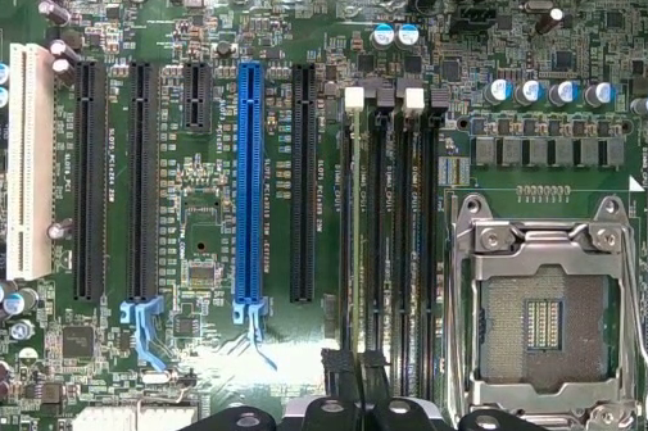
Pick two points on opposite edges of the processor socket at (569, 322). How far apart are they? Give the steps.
True size ≈ 7.9 cm
Edges: (445, 320), (640, 324)
Size in pixels = √((640 − 445)² + (324 − 320)²) = 195 px
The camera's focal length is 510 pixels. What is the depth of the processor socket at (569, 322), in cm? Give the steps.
Depth = focal length × true size / size in pixels = 510 × 7.9 / 195 = 20.7 cm
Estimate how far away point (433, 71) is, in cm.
20.2
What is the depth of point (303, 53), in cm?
20.0
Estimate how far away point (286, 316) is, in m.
0.199
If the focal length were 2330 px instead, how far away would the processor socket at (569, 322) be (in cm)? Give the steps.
Depth = focal length × true size / size in pixels = 2330 × 7.9 / 195 = 94.4 cm
